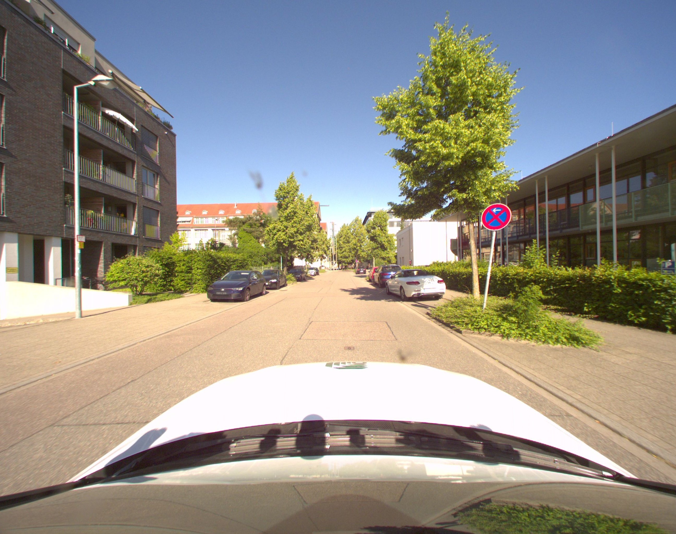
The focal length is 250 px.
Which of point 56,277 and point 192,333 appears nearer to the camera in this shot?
point 192,333

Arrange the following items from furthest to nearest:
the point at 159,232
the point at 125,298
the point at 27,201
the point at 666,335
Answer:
the point at 159,232, the point at 27,201, the point at 125,298, the point at 666,335

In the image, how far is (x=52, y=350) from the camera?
4.95 m

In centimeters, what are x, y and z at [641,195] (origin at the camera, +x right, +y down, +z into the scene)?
(1333, -309, 1129)

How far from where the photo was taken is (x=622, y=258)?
1403 cm

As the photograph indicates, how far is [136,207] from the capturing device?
58.6 feet

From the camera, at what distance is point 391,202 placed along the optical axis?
7328 mm

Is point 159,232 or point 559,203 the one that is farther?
point 559,203

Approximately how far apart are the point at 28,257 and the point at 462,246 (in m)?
33.2

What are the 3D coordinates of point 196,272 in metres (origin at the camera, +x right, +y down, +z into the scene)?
(-8.88, 0.39, 15.38)

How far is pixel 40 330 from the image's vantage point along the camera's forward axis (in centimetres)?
634

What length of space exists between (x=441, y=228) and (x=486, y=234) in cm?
1778

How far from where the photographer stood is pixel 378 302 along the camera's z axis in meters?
11.2

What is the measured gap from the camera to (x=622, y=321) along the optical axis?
233 inches

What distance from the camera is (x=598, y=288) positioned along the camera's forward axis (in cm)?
639

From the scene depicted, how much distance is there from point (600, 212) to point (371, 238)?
1901cm

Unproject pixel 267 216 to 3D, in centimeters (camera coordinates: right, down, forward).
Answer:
(-1184, -763, 4013)

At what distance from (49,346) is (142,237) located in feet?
53.1

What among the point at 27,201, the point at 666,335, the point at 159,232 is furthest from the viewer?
the point at 159,232

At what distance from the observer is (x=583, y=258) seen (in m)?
16.9

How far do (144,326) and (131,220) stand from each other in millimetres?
15020

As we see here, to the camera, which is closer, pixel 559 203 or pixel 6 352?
pixel 6 352

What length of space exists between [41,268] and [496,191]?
2385 cm
